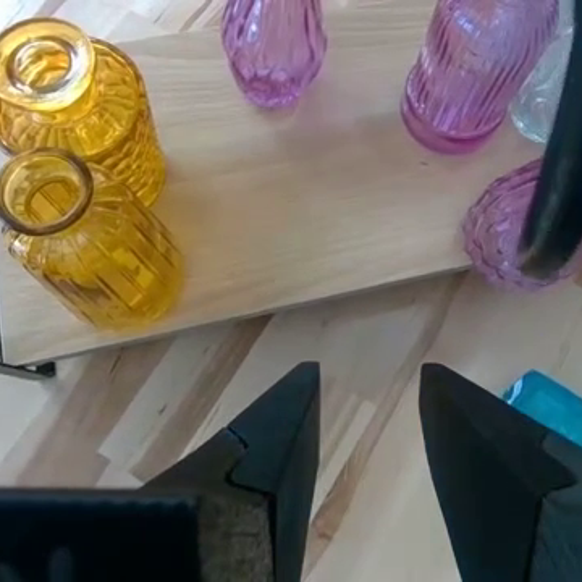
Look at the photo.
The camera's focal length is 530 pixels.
Seen from the wrist camera, the pink round-bodied vase located at (490, 34) is offset from the fingertips by 6.6 cm to the right.
The pink round-bodied vase located at (490, 34) has a depth from the camera of 24.9 cm.
Seen from the wrist camera, the pink round-bodied vase located at (490, 34) sits off the gripper axis vertically, at 8.8 cm up.
